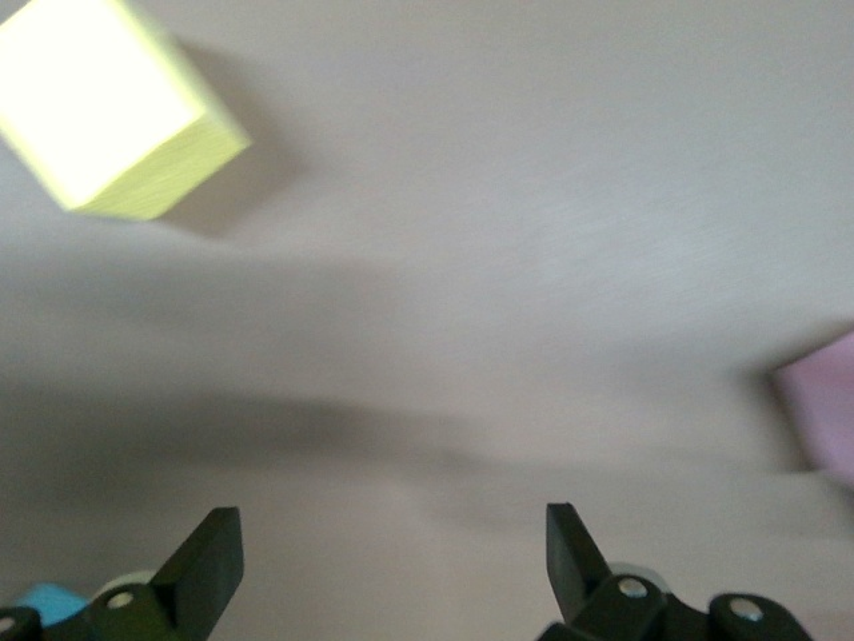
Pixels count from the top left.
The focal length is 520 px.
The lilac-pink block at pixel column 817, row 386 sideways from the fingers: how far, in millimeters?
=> right: 217
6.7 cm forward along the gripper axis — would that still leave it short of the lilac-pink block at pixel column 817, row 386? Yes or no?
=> yes
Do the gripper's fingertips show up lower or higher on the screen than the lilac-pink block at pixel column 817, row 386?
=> lower
